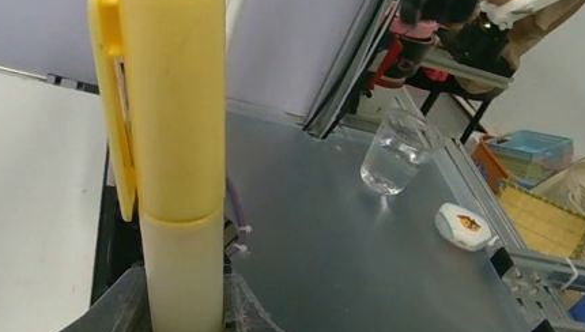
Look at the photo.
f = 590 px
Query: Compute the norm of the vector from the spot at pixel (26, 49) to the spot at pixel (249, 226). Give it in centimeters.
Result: Best guess: 40.3 cm.
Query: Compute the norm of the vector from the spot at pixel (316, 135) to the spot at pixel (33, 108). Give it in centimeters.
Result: Best guess: 40.5 cm.
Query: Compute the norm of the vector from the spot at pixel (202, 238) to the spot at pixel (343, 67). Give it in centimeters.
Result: Best guess: 77.4 cm.
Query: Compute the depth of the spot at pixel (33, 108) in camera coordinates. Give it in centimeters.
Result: I'd estimate 68.3 cm.
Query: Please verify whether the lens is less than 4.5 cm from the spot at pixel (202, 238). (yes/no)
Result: no
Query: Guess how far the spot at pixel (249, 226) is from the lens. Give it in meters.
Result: Close to 0.666 m.
